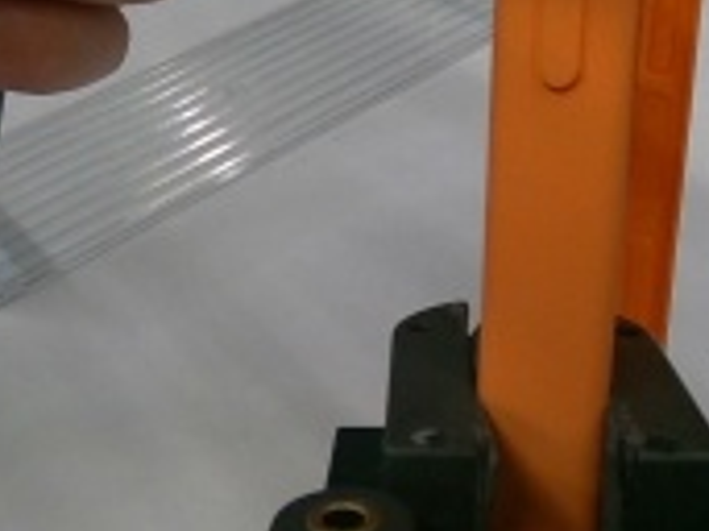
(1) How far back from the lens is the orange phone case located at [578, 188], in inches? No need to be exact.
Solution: Around 3 inches.
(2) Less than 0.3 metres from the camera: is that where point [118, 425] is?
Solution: yes
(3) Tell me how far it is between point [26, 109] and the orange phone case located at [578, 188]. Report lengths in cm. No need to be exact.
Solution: Best guess: 34 centimetres.
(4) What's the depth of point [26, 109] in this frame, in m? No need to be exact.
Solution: Looks like 0.37 metres.
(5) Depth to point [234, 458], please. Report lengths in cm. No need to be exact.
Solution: 22 centimetres from the camera.
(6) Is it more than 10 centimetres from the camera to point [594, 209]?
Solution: no
